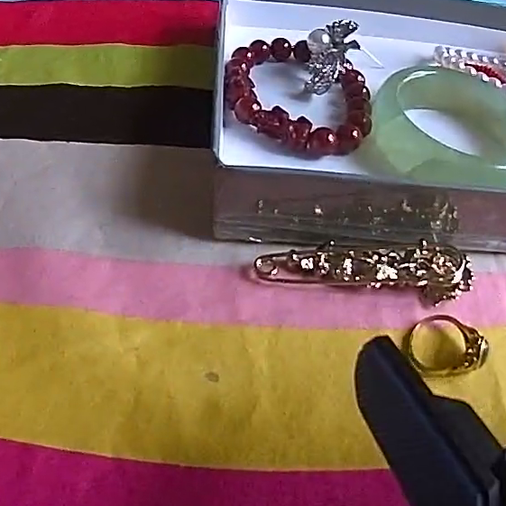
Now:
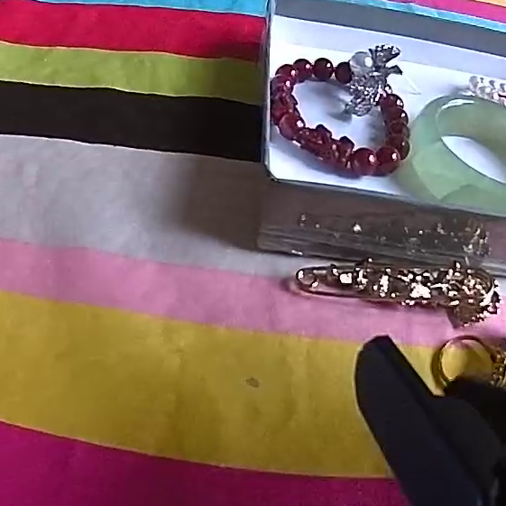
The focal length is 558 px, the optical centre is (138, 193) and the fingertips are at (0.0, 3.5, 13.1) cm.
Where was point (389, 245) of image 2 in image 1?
[351, 227]
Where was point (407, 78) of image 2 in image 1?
[367, 53]
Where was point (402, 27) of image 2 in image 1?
[364, 1]
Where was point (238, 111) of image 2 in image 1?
[193, 98]
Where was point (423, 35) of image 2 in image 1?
[386, 8]
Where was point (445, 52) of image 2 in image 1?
[409, 24]
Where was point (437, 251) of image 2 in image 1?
[402, 229]
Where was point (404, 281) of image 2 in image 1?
[368, 262]
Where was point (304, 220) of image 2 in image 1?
[262, 206]
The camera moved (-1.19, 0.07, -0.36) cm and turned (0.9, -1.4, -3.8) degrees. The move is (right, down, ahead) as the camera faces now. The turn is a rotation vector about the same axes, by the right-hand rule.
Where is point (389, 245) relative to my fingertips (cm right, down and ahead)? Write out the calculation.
Same point in image 1: (351, 227)
Lens distortion: too large to triangulate
Depth by eye ≈ 17.4 cm
Right of the camera ≈ 8.5 cm
Down from the camera ≈ 1.8 cm
Offset = (right, down, depth) - fingertips = (8.5, 1.8, 17.4) - (0.0, 3.5, 13.1) = (8.5, -1.7, 4.3) cm
Would the fingertips close on that exact spot? no
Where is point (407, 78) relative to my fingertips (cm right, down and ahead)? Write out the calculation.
Same point in image 1: (367, 53)
Lens distortion: too large to triangulate
Depth by eye ≈ 27.8 cm
Right of the camera ≈ 14.8 cm
Down from the camera ≈ -6.3 cm
Offset = (right, down, depth) - fingertips = (14.8, -6.3, 27.8) - (0.0, 3.5, 13.1) = (14.8, -9.8, 14.7) cm
Would the fingertips close on that exact spot? no
